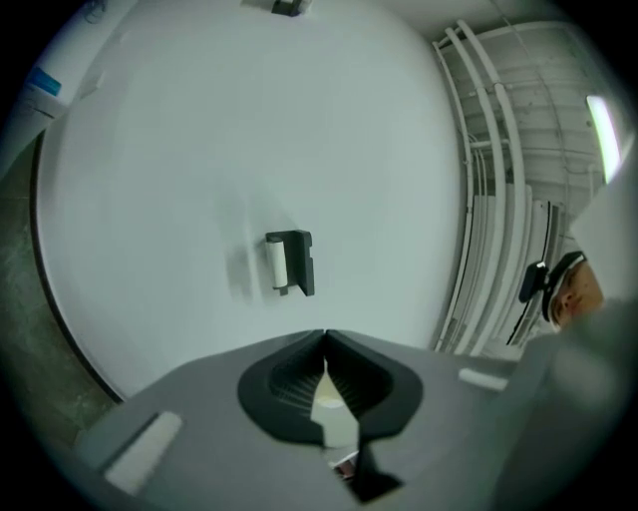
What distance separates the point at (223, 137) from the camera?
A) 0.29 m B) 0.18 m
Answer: A) 0.29 m
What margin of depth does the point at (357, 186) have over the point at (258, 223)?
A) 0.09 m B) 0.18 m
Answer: A) 0.09 m
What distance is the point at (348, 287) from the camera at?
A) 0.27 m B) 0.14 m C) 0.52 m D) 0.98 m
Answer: C) 0.52 m
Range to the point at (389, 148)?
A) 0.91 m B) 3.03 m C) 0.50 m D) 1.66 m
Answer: C) 0.50 m
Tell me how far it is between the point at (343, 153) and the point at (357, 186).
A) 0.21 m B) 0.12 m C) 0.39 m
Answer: B) 0.12 m
